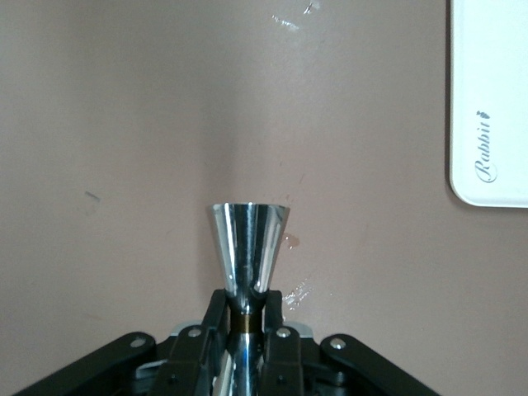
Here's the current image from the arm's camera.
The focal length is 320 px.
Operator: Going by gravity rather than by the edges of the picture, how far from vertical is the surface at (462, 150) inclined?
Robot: around 89°
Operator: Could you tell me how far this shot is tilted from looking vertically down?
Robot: around 3°
